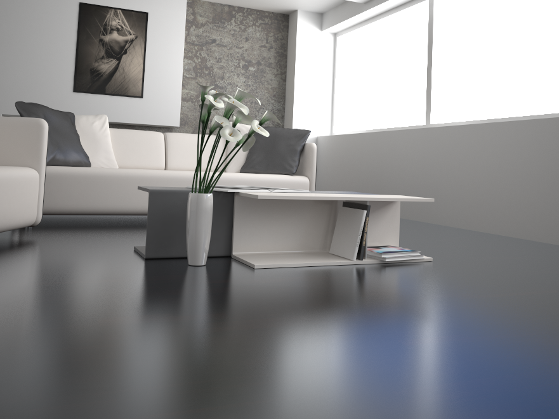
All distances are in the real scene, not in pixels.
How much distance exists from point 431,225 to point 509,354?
3.45 m

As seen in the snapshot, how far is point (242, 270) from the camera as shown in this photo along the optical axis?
2.40 metres

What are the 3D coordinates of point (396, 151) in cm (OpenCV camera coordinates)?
(118, -58, 554)

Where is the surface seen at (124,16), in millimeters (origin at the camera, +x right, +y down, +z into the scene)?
(-1765, -2183, 6173)

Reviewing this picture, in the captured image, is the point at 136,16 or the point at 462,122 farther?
the point at 136,16

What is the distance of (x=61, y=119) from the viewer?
13.4 ft

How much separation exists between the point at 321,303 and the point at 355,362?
1.84 feet

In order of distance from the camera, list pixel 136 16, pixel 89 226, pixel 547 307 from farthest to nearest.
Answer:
1. pixel 136 16
2. pixel 89 226
3. pixel 547 307

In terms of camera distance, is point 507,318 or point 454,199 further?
point 454,199

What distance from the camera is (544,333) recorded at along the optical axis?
1627mm

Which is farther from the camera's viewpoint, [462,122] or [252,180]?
[462,122]

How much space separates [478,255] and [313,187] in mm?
1742

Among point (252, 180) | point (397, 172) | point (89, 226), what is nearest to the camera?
point (89, 226)

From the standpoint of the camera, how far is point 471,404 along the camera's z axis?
1.12m

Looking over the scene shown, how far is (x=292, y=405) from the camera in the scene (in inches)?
42.9

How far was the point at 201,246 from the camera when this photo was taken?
246 centimetres

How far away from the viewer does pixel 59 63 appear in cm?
598

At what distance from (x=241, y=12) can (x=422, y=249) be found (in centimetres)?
479

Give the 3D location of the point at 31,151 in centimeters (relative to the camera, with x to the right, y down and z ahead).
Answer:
(-139, -32, 315)

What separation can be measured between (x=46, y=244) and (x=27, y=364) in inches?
70.5

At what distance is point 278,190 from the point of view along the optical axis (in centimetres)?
282

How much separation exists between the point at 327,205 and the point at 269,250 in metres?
0.39

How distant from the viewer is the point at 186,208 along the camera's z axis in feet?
8.67
